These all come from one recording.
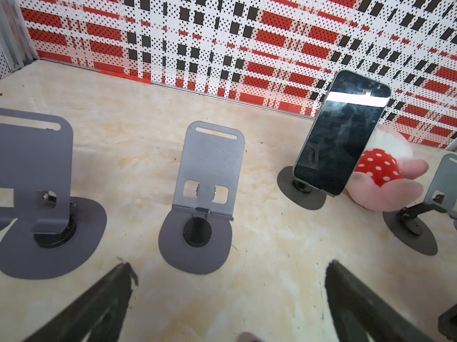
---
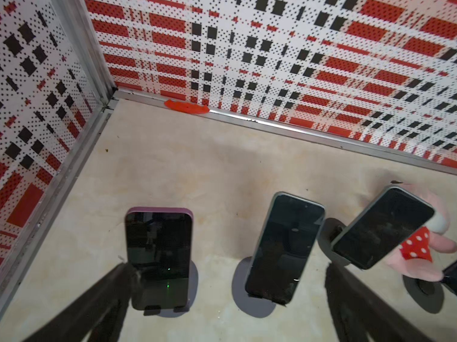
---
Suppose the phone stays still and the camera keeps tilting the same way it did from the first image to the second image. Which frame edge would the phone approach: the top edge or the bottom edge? The bottom edge
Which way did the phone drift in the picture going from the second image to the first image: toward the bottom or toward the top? Toward the top
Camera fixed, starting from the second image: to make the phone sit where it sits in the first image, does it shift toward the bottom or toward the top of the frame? Toward the top
